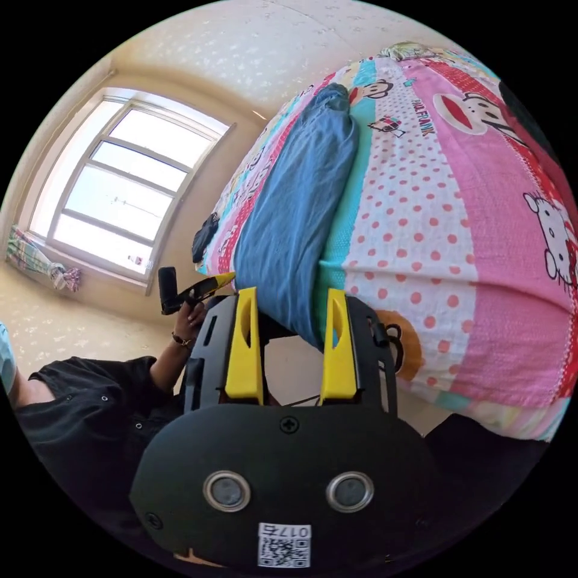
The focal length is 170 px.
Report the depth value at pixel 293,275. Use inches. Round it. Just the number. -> 8
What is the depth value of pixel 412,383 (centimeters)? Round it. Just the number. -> 10
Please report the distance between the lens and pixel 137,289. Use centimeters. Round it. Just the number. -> 111
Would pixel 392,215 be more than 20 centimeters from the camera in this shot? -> no
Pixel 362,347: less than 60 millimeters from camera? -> no
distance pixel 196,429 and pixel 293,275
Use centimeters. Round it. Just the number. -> 18
